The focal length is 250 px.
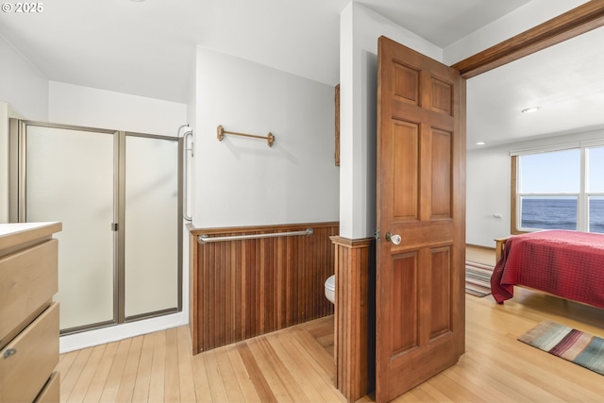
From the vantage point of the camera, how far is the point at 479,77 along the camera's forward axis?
2.52 m

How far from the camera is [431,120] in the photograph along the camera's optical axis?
154cm

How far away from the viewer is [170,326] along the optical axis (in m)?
2.31

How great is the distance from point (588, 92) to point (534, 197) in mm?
3061

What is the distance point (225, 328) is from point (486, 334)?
2198 millimetres

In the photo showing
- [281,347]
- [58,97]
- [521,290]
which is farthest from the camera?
[521,290]

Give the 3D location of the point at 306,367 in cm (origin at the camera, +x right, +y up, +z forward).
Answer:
(3, -114, 172)

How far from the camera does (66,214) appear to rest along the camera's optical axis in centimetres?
209

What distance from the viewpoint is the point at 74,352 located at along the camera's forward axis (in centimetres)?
192

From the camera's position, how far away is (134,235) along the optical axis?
2350 millimetres

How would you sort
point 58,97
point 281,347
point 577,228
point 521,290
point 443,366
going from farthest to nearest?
point 577,228 → point 521,290 → point 58,97 → point 281,347 → point 443,366

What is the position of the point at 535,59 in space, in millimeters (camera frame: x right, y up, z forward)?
(1990, 1206, 2129)

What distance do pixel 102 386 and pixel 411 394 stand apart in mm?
1890

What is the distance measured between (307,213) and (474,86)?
230cm

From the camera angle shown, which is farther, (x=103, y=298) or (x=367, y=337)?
(x=103, y=298)

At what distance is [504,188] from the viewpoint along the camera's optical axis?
17.8ft

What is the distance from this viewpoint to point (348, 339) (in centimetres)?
143

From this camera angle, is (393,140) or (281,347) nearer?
(393,140)

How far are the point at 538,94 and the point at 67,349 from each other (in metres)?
5.13

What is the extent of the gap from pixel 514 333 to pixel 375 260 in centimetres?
173

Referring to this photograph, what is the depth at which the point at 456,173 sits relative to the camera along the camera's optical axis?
1677 millimetres

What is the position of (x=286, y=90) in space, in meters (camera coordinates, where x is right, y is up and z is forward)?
(-0.14, 0.99, 2.23)

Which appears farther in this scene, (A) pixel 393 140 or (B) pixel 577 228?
(B) pixel 577 228
